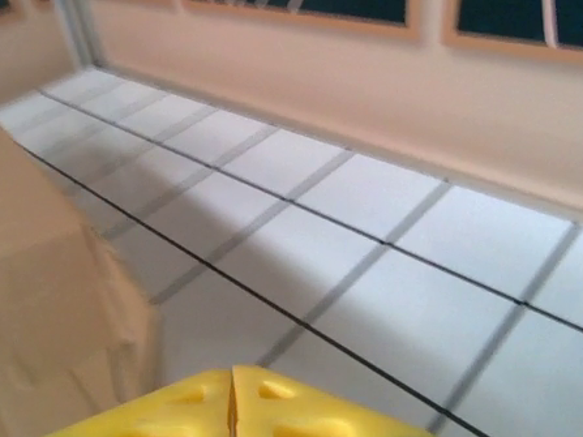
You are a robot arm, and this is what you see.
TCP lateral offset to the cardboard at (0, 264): 8.4 cm to the left
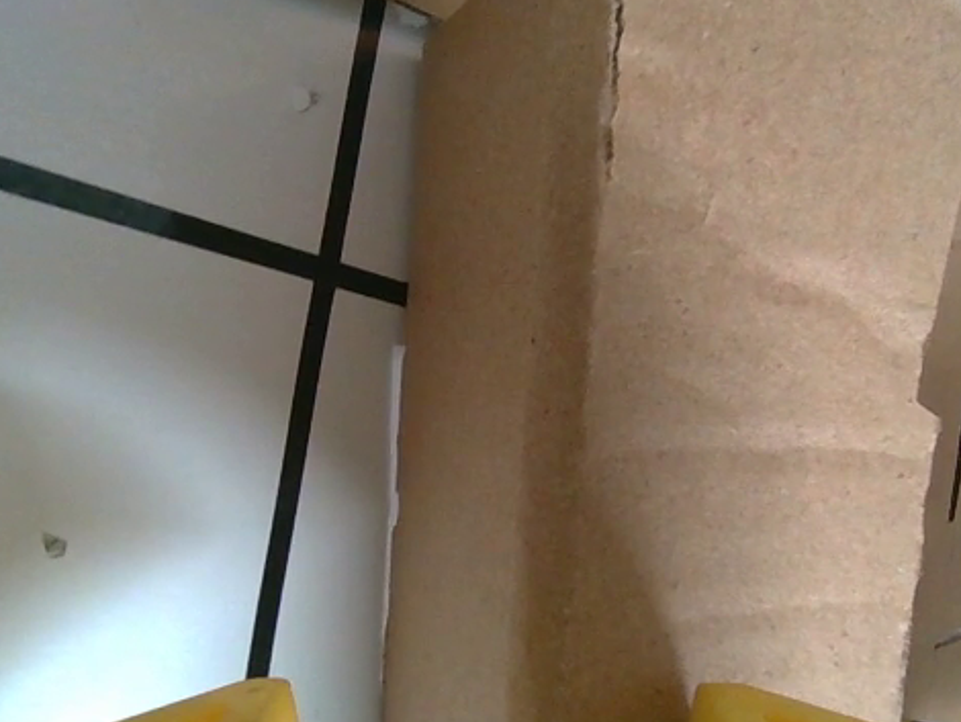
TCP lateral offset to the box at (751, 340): 3.3 cm to the right
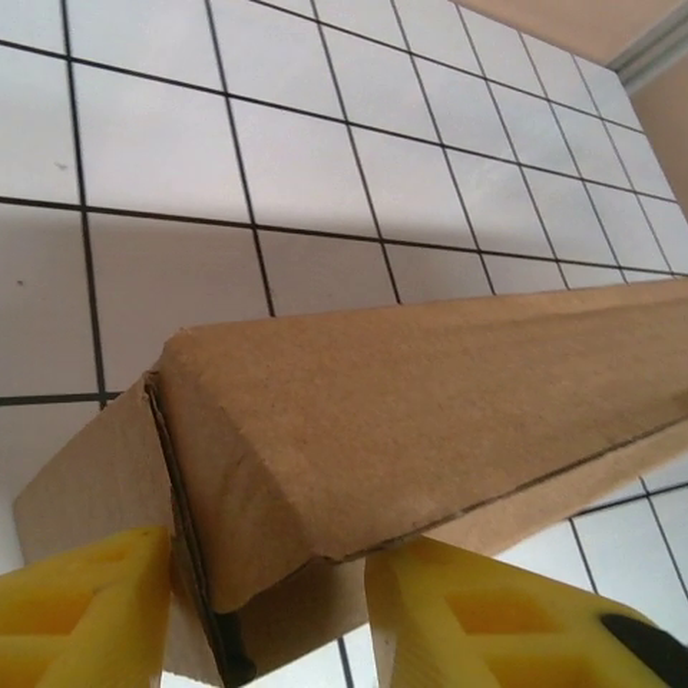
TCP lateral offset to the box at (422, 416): 2.7 cm to the right
